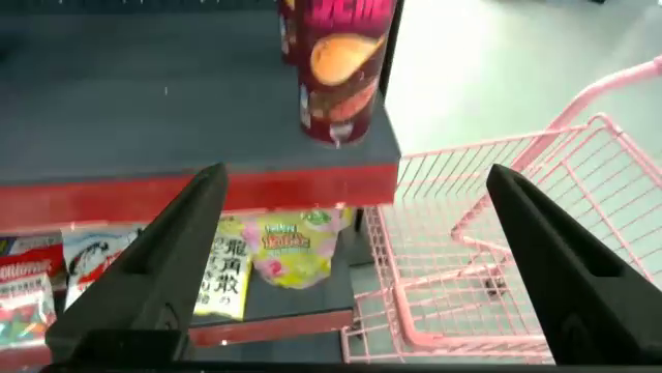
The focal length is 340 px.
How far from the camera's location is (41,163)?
10.96 inches

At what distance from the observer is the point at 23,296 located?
0.584 m

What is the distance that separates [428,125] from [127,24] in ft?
5.219

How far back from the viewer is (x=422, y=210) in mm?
1364

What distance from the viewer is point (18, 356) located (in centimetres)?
57.0

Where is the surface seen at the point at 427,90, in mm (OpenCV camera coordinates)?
(581, -557, 1974)

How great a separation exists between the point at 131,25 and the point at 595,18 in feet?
11.188

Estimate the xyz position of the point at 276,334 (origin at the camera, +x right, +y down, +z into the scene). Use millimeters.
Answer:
(-95, 276, 637)

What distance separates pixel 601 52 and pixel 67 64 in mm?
3027

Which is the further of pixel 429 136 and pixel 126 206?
pixel 429 136

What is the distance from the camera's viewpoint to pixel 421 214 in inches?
53.37

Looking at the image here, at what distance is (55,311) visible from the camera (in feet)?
1.931

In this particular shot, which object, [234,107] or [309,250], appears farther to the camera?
[309,250]

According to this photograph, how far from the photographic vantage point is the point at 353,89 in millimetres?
258

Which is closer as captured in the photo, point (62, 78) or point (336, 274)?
point (62, 78)

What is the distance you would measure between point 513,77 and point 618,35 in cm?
111.9

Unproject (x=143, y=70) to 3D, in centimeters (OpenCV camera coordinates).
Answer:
(-20.0, -12.5, 36.8)

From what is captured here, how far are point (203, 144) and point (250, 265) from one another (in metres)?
0.410

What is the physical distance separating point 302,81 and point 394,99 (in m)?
1.731

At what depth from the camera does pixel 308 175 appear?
0.954ft

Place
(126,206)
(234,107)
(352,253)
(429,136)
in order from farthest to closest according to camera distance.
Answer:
(429,136) → (352,253) → (234,107) → (126,206)

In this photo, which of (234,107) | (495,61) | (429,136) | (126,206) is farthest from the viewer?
(495,61)

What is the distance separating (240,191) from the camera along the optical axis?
288 millimetres
